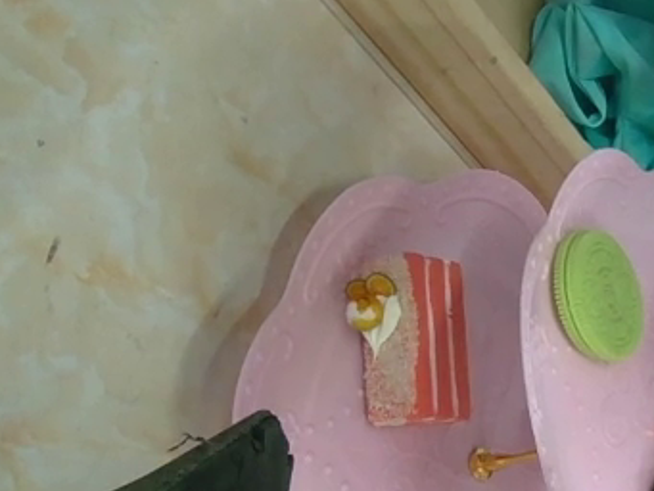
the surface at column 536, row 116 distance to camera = 36.7 cm
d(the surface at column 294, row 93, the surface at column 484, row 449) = 17.0 cm
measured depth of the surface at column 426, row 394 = 31.1 cm
